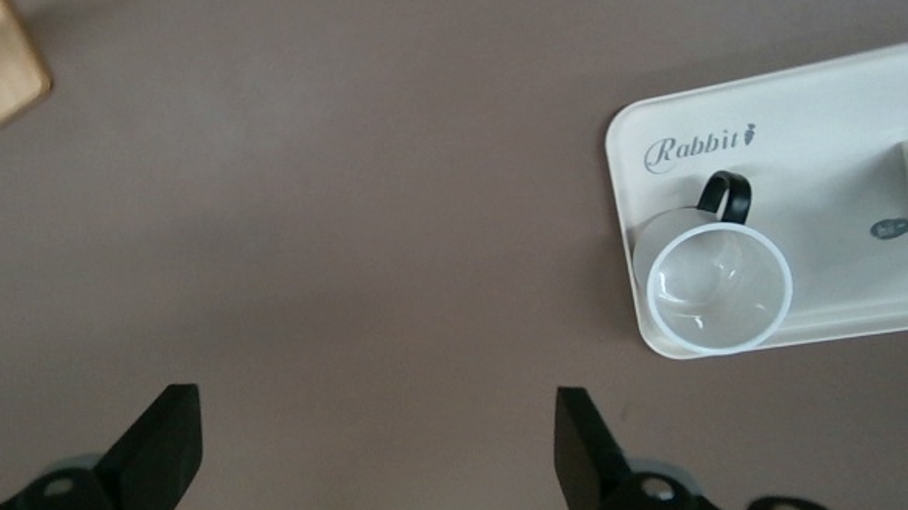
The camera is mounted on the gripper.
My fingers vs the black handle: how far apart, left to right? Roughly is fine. Right: 24 centimetres
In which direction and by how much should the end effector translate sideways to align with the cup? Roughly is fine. Right: 26 centimetres
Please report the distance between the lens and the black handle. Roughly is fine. 45 centimetres
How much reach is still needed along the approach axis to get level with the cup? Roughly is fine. 33 centimetres
